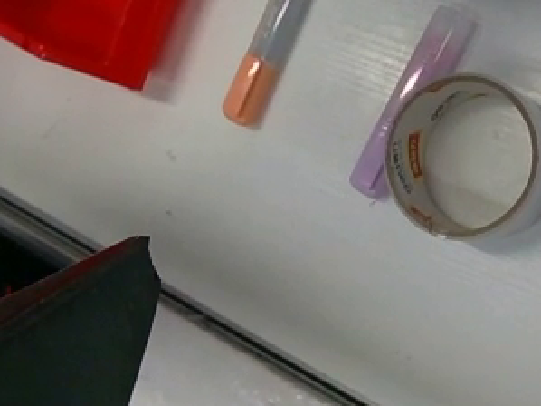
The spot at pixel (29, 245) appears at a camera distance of 58.1cm.
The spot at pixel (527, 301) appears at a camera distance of 36.5cm.
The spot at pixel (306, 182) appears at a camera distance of 45.0cm.
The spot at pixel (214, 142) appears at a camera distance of 49.5cm.
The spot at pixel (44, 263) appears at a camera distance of 57.1cm.
